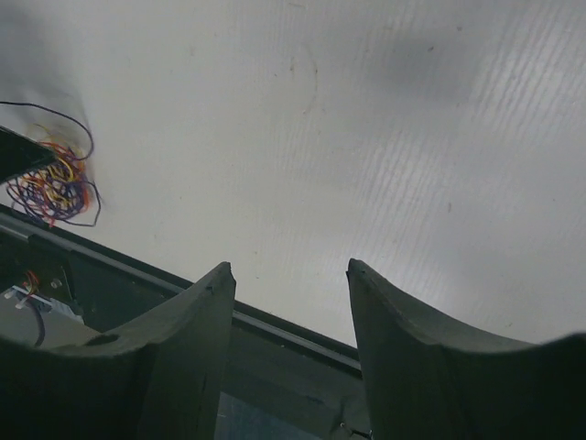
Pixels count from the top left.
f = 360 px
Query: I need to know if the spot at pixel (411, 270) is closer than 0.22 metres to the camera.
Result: Nope.
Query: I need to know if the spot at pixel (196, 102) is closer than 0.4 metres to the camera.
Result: Yep.
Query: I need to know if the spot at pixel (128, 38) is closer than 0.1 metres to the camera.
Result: Nope.
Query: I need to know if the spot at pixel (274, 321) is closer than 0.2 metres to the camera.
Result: Nope.
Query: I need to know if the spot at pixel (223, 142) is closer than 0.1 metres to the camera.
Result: Nope.
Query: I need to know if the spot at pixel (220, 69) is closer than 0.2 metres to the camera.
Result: Nope.
